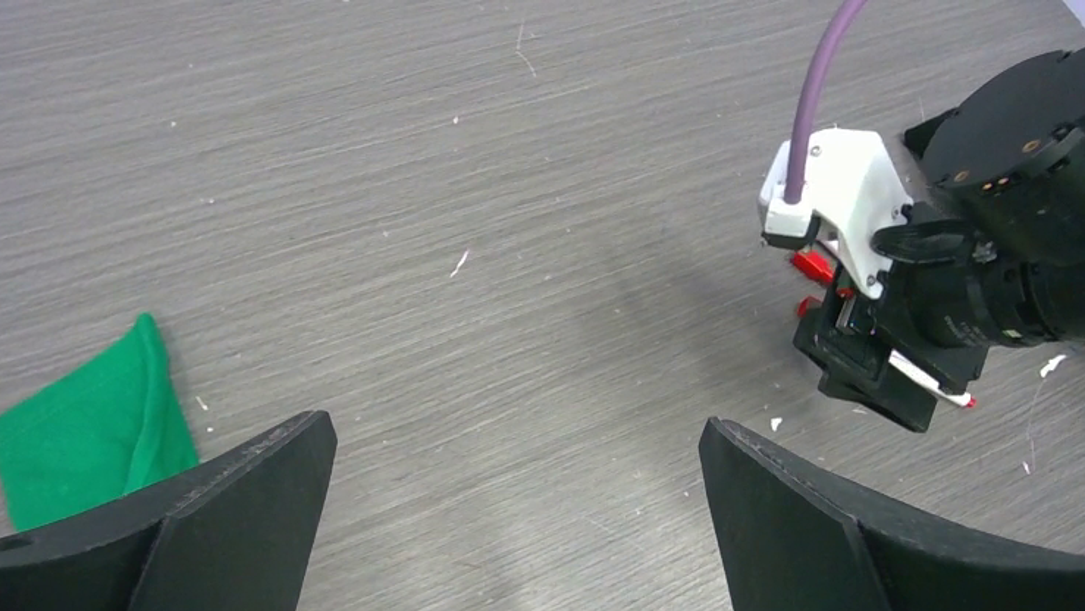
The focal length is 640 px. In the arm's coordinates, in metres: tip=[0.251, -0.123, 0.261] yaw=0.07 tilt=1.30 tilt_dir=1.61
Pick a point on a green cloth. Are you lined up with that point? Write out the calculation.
Green cloth: pixel (94, 439)
Where the gripper would land if lowered vertically: (465, 556)
Error right in the image: about -0.211 m
Error up in the image: about 0.056 m
Image right, in the arm's axes = (cos(yaw), sin(yaw)) = (cos(0.07), sin(0.07)) = (0.998, 0.070)
Image up, in the arm's axes = (-sin(yaw), cos(yaw)) = (-0.070, 0.998)
Move = error right * image right + error up * image up = -0.211 * (0.998, 0.070) + 0.056 * (-0.070, 0.998) = (-0.214, 0.041) m
Target = tip + move = (0.251, -0.123) + (-0.214, 0.041) = (0.037, -0.082) m
Distance to move = sqrt((-0.214)^2 + 0.041^2) = 0.218 m
Lined up (within 0.02 m)? 0.218 >= 0.02, so no
